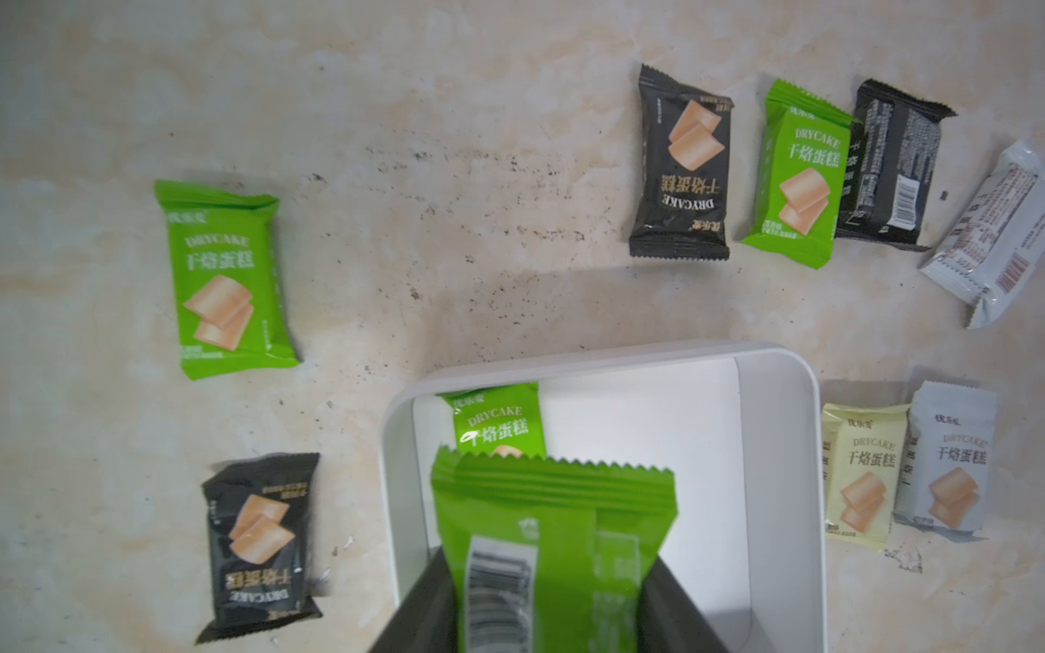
Which side of the frame should the arm head for if it wants to touch the black packet seen at [680, 221]: left or right? Format: JSON

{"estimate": "right"}

Pushing the green cookie packet seen at [807, 125] leftward: does that bring it nearer the image centre? Format: JSON

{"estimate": "yes"}

